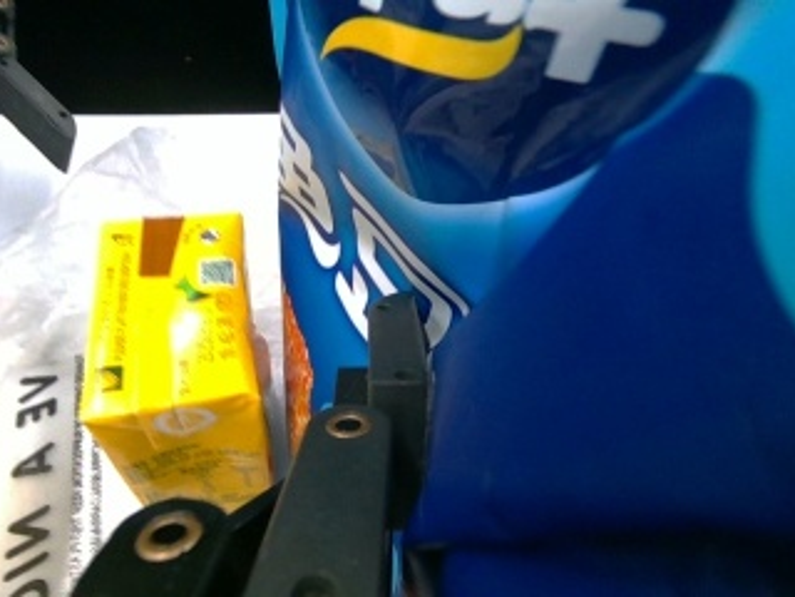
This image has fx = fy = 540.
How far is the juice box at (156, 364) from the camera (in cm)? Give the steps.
True size ≈ 3.9 cm
Opposite edges: (85, 373), (253, 354)
Apparent size = sqrt((253 - 85)^2 + (373 - 354)^2) = 169 px
Depth = focal length * true size / apparent size = 540 * 3.9 / 169 = 12.5 cm
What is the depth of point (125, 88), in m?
1.107
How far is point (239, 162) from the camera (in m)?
0.332
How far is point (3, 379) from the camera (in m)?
0.231
